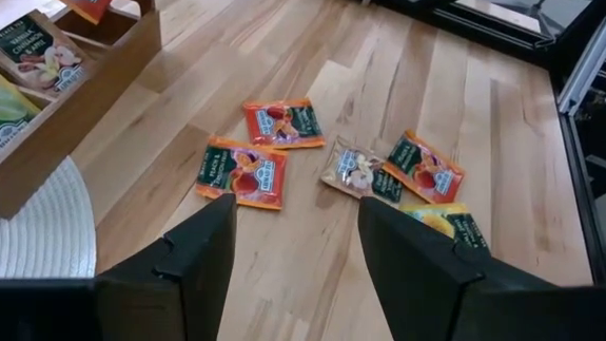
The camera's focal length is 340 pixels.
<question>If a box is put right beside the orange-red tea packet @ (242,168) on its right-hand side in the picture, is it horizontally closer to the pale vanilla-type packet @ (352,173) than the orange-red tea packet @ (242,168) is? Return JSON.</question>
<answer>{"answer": "yes"}</answer>
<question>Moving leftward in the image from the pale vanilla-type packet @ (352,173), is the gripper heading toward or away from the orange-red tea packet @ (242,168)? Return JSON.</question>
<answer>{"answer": "toward"}</answer>
